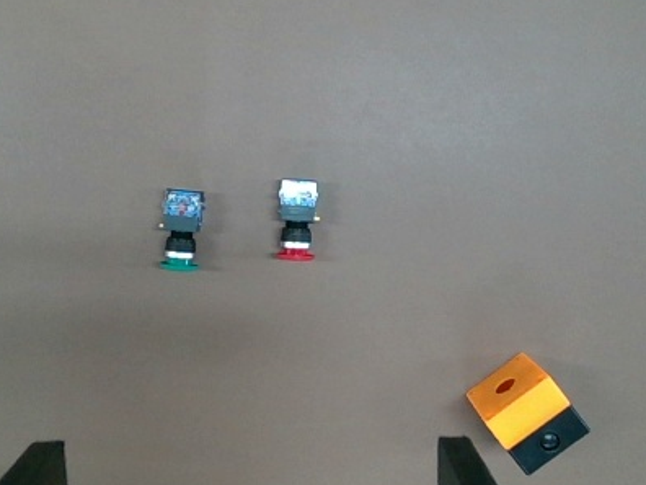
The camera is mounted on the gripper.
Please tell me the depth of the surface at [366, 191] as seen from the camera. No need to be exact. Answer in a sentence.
From the viewpoint of this photo, the surface at [366, 191] is 62 centimeters away.
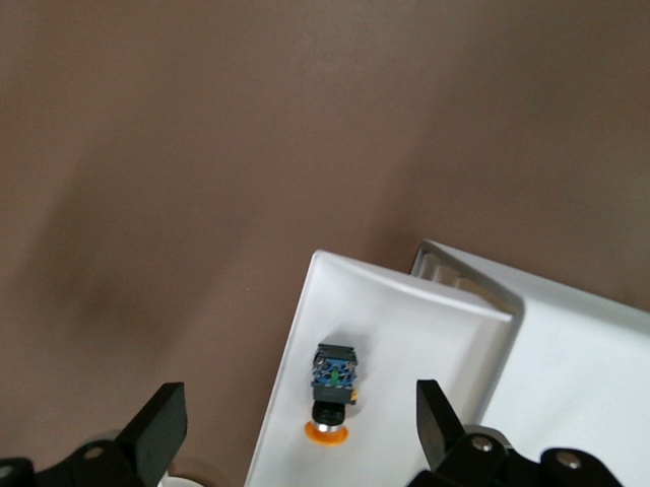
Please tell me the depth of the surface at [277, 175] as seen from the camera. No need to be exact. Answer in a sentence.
From the viewpoint of this photo, the surface at [277, 175] is 53 centimeters away.
